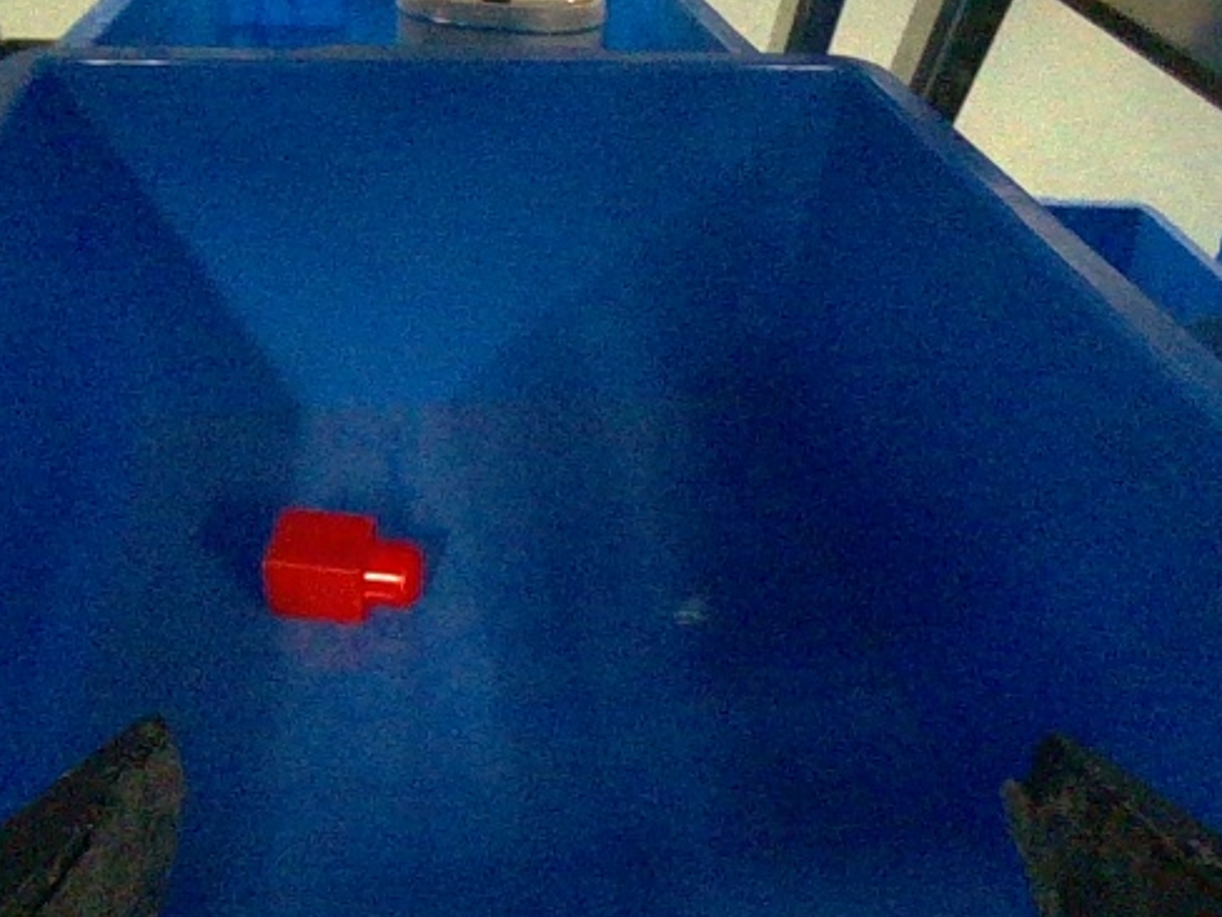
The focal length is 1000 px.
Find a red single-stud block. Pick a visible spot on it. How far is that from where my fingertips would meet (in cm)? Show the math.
Where the fingertips would meet: pixel (594, 754), depth: about 10.1 cm
Red single-stud block: pixel (331, 567), depth: about 38.4 cm
Forward = object depth - fingertip depth = 38.4 - 10.1 = 28.3 cm
Right of the fingertips: about -7.6 cm
Down from the fingertips: about -0.8 cm
Total distance = sqrt(forward^2 + right^2 + down^2) = sqrt(28.3^2 + (-7.6)^2 + (-0.8)^2) = 29.3 cm
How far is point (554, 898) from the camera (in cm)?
32.5
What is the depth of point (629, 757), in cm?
36.5
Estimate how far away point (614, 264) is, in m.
0.472
